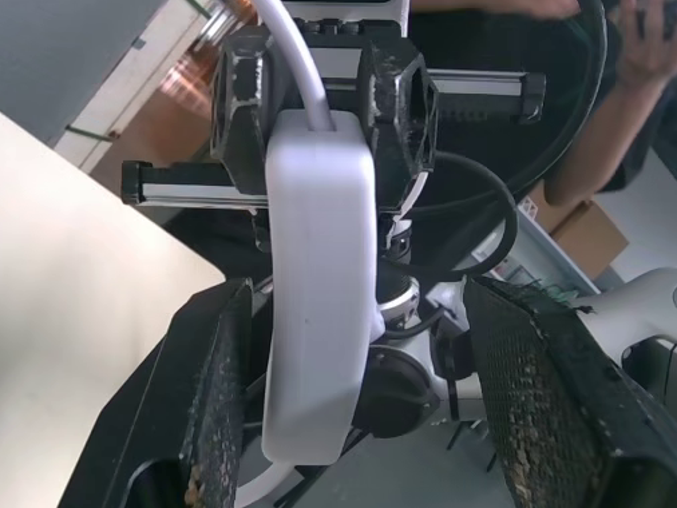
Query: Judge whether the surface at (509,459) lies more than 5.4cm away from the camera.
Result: yes
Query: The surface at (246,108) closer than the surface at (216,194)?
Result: yes
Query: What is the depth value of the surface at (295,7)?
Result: 15cm
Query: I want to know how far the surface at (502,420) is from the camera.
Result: 8cm
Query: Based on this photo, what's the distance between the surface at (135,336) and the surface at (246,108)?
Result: 42cm
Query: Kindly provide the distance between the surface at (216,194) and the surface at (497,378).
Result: 9cm
